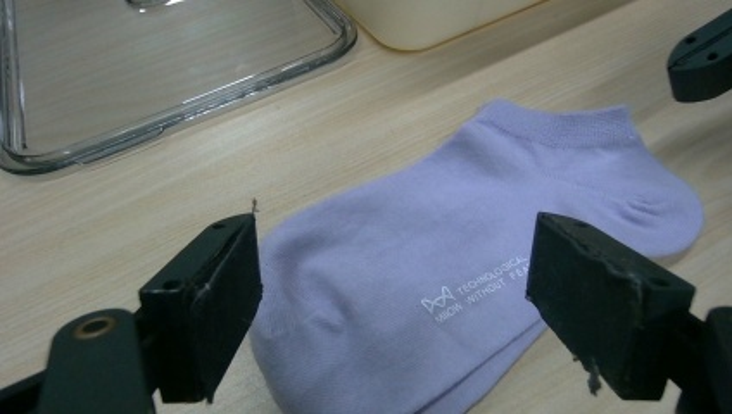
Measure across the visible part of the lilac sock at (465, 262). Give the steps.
Physical size ≈ 8.8 cm
Endpoints: (410, 167), (518, 355)
Size in the image = √((518 − 410)² + (355 − 167)²) = 217 px
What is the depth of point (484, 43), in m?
0.22
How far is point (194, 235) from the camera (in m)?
0.15
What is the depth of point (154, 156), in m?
0.18
